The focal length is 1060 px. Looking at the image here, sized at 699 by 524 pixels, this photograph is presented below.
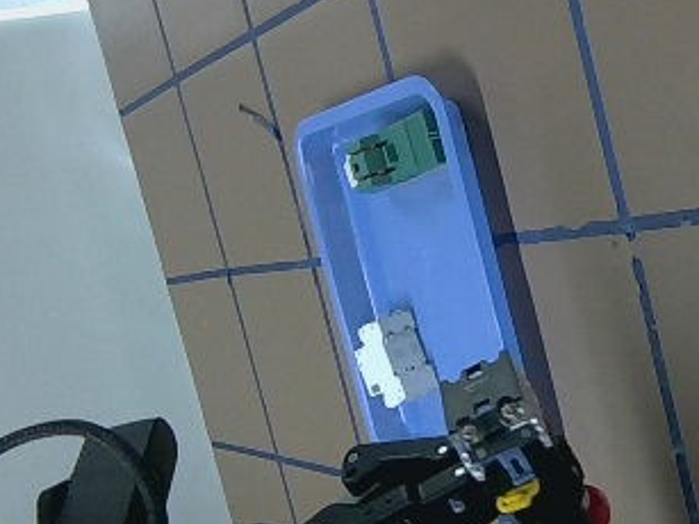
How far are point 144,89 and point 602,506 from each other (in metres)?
1.093

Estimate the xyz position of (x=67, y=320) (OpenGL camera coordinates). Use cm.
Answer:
(-62.0, -12.9, -245.0)

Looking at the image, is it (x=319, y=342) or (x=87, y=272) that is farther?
(x=87, y=272)

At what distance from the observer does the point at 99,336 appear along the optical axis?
8.120 ft

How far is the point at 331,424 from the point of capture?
1160mm

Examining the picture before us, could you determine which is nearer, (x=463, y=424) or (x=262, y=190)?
(x=463, y=424)

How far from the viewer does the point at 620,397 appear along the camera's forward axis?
727 millimetres

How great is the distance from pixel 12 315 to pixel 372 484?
2.079 m

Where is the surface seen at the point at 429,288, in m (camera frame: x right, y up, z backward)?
(0.069, -0.023, -0.912)

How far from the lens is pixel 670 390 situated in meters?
0.681

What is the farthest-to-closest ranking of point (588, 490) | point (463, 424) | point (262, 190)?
point (262, 190)
point (588, 490)
point (463, 424)

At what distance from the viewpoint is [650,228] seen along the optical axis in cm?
66.1

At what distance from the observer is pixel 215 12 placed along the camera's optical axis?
3.761ft

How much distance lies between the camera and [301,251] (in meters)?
1.113

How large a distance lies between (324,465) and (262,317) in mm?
185

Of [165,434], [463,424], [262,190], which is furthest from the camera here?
[262,190]

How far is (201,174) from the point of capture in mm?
1295

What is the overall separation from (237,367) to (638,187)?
0.789m

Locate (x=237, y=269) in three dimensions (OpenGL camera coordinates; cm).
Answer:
(-12.9, -0.9, -127.2)

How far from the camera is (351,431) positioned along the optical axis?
1120mm

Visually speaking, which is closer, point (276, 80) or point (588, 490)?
point (588, 490)

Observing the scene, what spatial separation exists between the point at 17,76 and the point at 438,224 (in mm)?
1778

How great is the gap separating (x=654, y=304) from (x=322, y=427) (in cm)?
57.7
